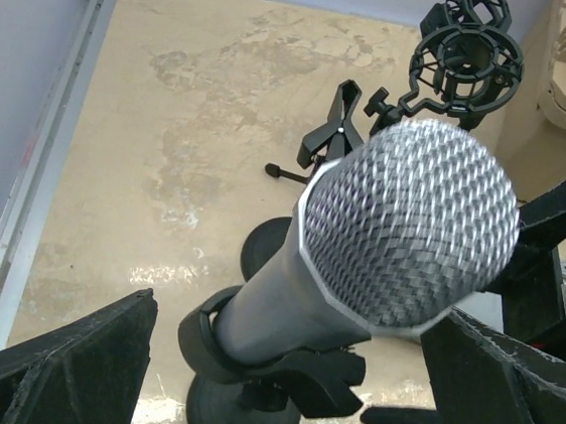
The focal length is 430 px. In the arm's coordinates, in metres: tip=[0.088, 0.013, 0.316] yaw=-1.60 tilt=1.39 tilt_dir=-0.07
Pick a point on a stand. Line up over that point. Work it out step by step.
Stand: at (277, 387)
Where the gripper would land: (288, 300)
Gap right in the image ~ 0.012 m (as if seen from straight overhead; perspective puts the point's pixel left of the landing spot)
Gap up in the image ~ -0.007 m
Image right, in the arm's axes = (cos(yaw), sin(yaw)) = (cos(-1.60), sin(-1.60)) = (-0.029, -1.000)
Image up, in the arm's axes = (-sin(yaw), cos(yaw)) = (1.000, -0.029)
Move = gap right * image right + gap up * image up = 0.012 * (-0.029, -1.000) + (-0.007) * (1.000, -0.029) = (-0.007, -0.012) m
Target = tip + move = (0.088, 0.013) + (-0.007, -0.012) = (0.081, 0.001) m
Length of the move = sqrt((-0.007)**2 + (-0.012)**2) = 0.014 m
Lined up before moving (within 0.02 m)? 0.014 < 0.02, so yes
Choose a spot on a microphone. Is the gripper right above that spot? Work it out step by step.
Microphone: at (401, 240)
Where the gripper would land: (288, 300)
Gap right in the image ~ 0.010 m
Gap up in the image ~ -0.015 m (as if seen from straight overhead; perspective puts the point's pixel above the landing spot)
Image right, in the arm's axes = (cos(yaw), sin(yaw)) = (cos(-1.60), sin(-1.60)) = (-0.029, -1.000)
Image up, in the arm's axes = (-sin(yaw), cos(yaw)) = (1.000, -0.029)
Move = gap right * image right + gap up * image up = 0.010 * (-0.029, -1.000) + (-0.015) * (1.000, -0.029) = (-0.015, -0.010) m
Target = tip + move = (0.088, 0.013) + (-0.015, -0.010) = (0.073, 0.003) m
Length of the move = sqrt((-0.015)**2 + (-0.010)**2) = 0.018 m
Lined up (within 0.02 m)? 0.018 < 0.02, so yes
